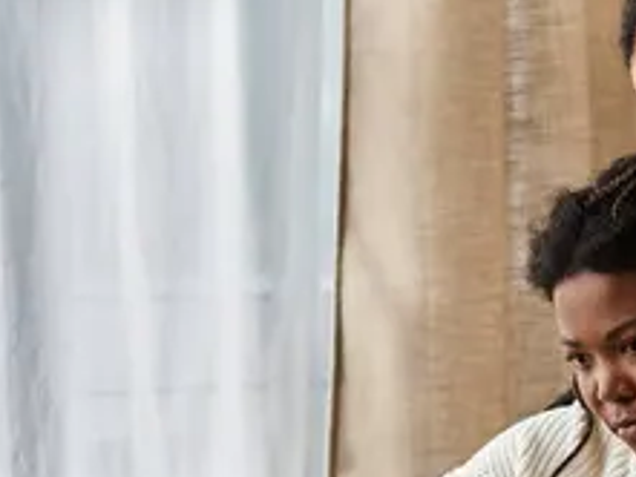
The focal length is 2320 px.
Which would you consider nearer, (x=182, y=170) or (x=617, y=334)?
(x=617, y=334)

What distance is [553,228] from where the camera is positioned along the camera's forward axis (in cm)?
217

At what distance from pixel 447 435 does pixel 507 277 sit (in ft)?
0.66

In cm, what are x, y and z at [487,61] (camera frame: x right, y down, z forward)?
(20, -21, 270)

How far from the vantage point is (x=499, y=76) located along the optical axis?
2.71m

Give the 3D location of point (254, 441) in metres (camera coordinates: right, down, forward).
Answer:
(-0.07, 0.23, 2.67)

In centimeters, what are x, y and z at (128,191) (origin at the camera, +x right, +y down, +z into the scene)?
(-21, -5, 259)

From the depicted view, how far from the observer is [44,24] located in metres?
2.54

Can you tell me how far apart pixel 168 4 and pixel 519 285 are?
20.5 inches

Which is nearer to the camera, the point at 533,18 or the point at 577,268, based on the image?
the point at 577,268

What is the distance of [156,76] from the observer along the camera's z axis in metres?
2.61

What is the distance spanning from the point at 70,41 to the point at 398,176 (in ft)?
1.32

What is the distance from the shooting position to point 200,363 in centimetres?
263

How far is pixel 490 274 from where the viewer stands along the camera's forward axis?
269 cm

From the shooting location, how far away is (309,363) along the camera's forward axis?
8.86 feet

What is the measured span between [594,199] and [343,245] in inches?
23.1

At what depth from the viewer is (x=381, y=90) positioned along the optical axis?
8.81 feet

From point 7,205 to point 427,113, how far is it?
1.62ft

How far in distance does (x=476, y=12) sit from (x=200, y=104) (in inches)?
13.4

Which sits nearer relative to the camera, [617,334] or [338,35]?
[617,334]

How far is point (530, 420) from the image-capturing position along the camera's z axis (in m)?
2.28
